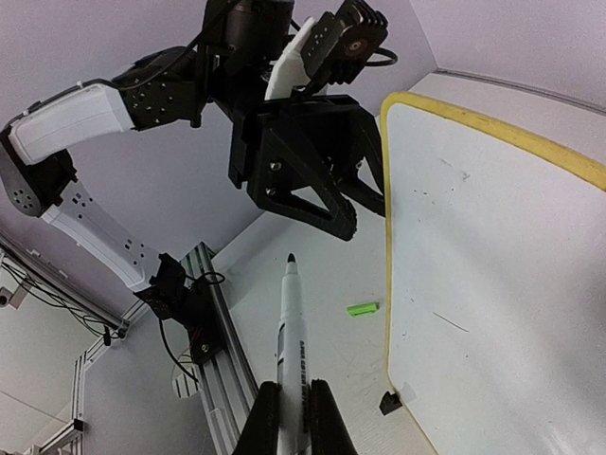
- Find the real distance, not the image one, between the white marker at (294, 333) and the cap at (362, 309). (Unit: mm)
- Approx. 338 mm
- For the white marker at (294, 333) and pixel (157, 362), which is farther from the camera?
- Pixel (157, 362)
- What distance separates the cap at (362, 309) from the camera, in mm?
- Approx. 424 mm
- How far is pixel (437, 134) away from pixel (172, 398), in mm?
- Approx. 573 mm
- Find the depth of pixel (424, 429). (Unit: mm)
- Approx. 264 mm
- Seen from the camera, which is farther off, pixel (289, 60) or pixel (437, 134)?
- Pixel (289, 60)
